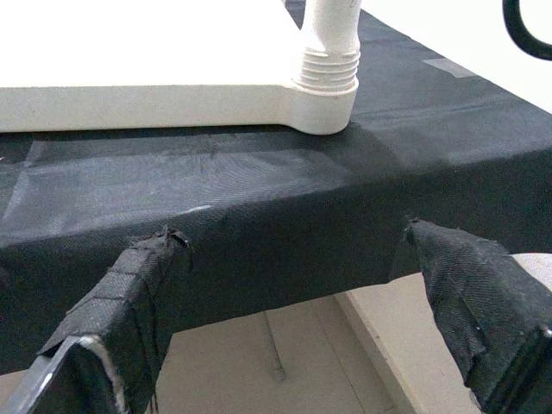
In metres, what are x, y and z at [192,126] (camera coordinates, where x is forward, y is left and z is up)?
(0.277, 0.067, 0.065)

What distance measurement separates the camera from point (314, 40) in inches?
9.16

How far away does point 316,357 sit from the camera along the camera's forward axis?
0.811m

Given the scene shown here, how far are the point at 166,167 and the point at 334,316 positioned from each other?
0.741m

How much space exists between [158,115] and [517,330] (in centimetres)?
25.6

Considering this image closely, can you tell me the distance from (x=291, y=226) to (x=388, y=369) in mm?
674

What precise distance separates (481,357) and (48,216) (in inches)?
8.61

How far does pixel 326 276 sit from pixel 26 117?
246 millimetres

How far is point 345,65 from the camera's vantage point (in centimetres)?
24.2

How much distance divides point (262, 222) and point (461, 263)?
0.143 metres

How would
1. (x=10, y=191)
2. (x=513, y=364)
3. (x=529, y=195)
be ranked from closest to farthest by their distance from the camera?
(x=513, y=364)
(x=10, y=191)
(x=529, y=195)

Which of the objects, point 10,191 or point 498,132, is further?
point 498,132

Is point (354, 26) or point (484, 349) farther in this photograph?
point (354, 26)

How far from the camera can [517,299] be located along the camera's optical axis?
0.218 ft

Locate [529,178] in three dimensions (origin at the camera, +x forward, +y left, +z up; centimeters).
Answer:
(26.3, -19.3, 2.3)

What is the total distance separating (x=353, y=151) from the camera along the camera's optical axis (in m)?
0.251

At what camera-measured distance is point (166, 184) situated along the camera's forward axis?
0.226 metres

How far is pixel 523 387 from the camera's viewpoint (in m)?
0.065

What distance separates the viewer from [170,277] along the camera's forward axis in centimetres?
8.6

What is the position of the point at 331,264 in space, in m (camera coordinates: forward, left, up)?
(0.245, -0.038, -0.039)

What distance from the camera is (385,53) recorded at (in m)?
0.435

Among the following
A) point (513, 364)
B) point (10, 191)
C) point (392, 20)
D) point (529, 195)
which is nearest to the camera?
point (513, 364)
